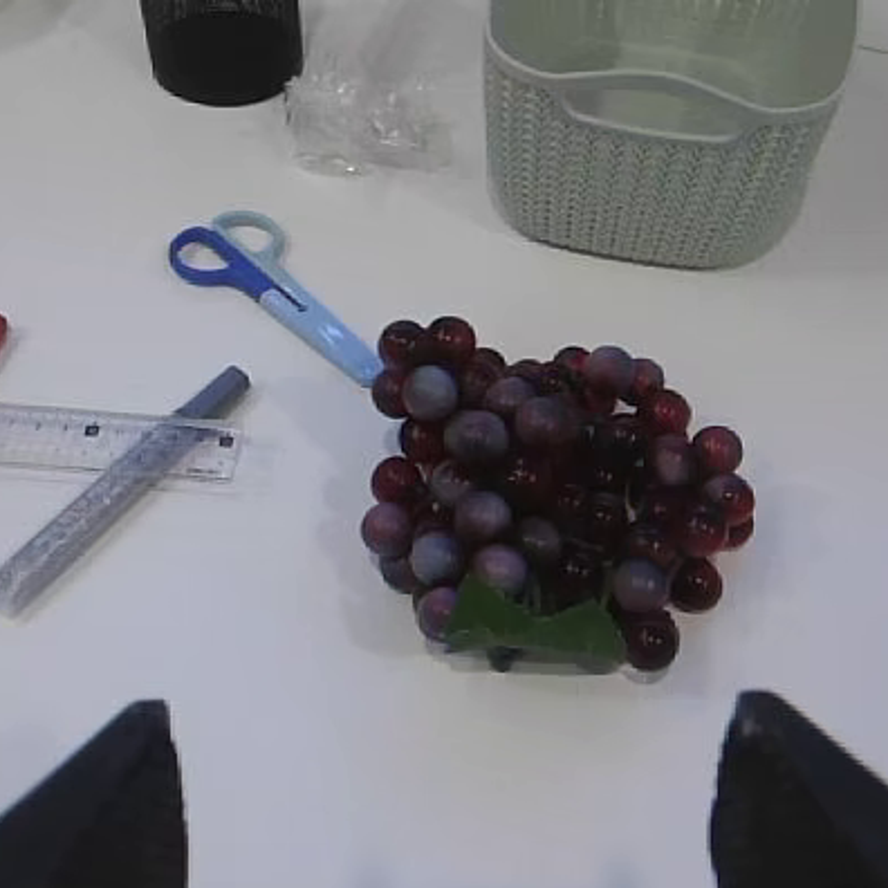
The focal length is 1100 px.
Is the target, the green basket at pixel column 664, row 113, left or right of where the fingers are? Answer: My answer: right.
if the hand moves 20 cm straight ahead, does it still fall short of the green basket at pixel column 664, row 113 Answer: Yes.
